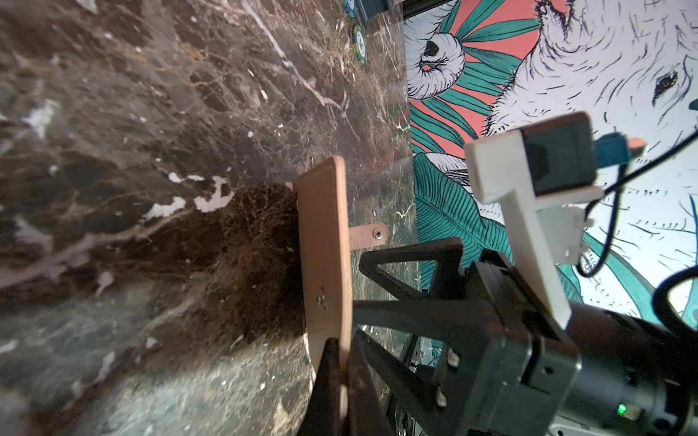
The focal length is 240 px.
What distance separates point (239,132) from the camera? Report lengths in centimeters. Roughly 13.1 centimetres.
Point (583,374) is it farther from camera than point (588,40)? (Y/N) N.
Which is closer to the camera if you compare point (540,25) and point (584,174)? Point (584,174).
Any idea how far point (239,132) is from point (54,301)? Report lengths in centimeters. Roughly 9.2 centimetres.
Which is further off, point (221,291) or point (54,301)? Point (221,291).
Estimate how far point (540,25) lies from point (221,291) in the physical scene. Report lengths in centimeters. Roughly 79.4 centimetres.
